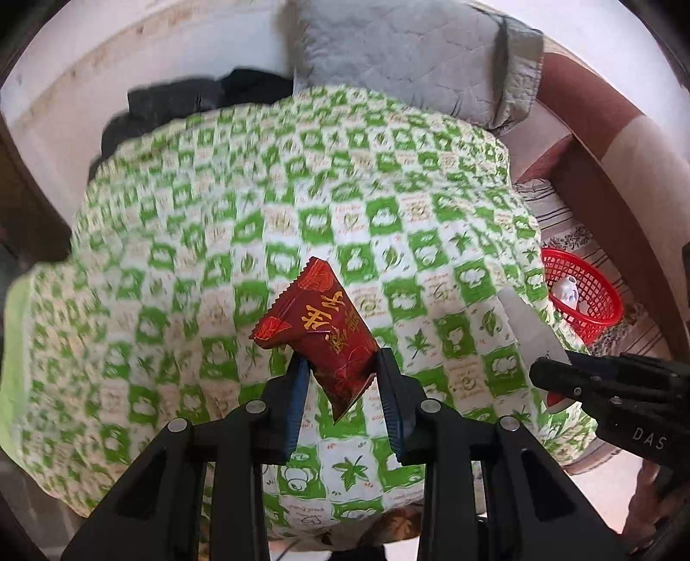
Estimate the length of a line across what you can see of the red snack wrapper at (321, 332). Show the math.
Physical size ≈ 6.1 cm
Endpoints: (281, 293), (372, 382)
Size in pixels = √((372 − 281)² + (382 − 293)²) = 127 px
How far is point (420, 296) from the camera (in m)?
0.257
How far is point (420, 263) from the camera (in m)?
0.271
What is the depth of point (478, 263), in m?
0.253
